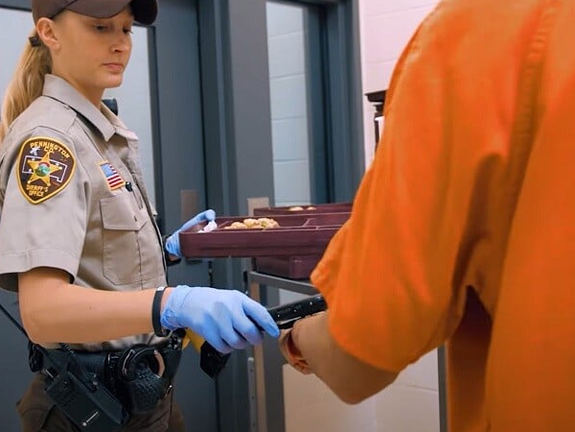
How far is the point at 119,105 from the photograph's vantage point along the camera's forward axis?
1.98 m

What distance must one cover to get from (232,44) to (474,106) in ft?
5.43

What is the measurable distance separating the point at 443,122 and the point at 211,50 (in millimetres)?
1686

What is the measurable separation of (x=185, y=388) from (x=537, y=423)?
170cm

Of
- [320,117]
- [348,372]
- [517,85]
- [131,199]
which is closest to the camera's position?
[517,85]

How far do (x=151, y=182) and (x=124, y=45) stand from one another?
872 mm

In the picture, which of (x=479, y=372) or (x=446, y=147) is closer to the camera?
(x=446, y=147)

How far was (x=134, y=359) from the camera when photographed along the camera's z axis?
114 cm

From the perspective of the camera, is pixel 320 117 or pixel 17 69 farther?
pixel 320 117

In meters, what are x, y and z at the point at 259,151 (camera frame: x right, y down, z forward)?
(-0.10, -0.22, 2.18)

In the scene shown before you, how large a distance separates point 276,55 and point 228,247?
4.85ft

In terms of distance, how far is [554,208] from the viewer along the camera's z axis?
52cm

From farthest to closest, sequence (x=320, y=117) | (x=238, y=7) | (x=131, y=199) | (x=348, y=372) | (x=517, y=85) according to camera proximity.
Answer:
(x=320, y=117) → (x=238, y=7) → (x=131, y=199) → (x=348, y=372) → (x=517, y=85)

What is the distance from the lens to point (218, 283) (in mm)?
2162

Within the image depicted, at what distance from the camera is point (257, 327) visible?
3.19 ft

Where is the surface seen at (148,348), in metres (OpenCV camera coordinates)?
(-0.25, 0.24, 1.16)

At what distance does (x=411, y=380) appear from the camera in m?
2.60

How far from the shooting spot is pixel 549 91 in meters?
0.51

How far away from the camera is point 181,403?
83.0 inches

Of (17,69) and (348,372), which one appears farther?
(17,69)

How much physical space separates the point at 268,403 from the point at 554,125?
65.9 inches

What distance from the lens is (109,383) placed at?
3.74 feet

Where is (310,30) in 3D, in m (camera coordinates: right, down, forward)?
(0.09, -0.74, 2.59)
